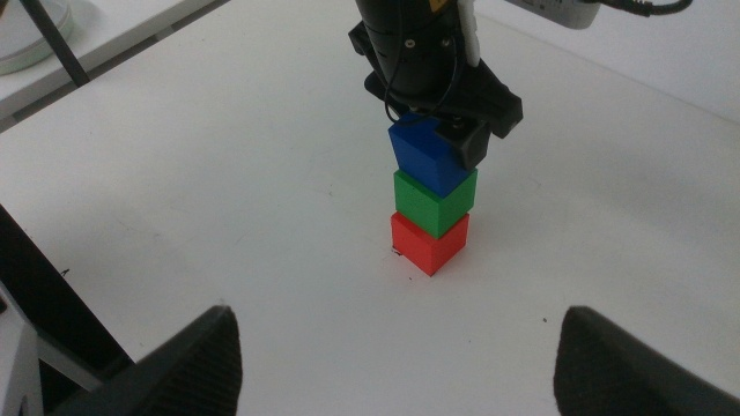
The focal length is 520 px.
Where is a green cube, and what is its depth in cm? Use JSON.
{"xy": [433, 212], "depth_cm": 41.6}
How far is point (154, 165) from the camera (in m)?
0.593
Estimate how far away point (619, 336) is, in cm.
9.9
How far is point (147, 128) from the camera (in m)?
0.630
